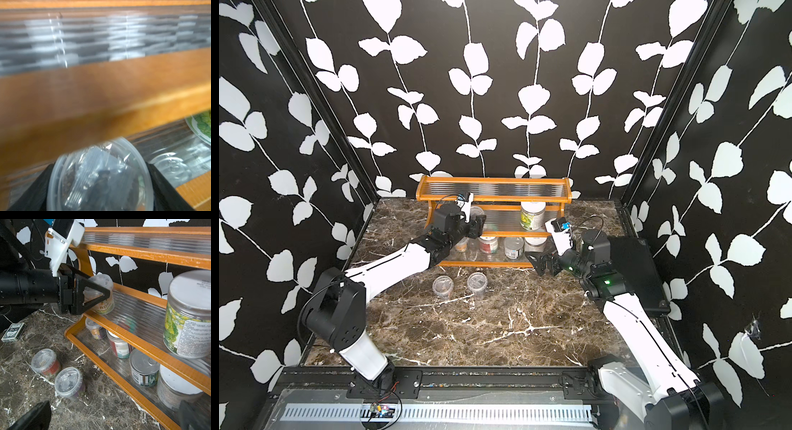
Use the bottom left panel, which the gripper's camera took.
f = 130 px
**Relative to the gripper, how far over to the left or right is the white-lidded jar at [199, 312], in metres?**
Right 0.099 metres.

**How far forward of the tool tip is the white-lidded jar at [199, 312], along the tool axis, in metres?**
Approx. 0.084 metres.

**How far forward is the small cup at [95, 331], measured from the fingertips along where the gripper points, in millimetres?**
Approx. 325 millimetres.

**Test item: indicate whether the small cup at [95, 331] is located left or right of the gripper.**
Left.

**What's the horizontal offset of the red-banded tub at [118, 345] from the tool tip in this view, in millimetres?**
Right 13 millimetres.

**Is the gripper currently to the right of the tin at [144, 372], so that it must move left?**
No.

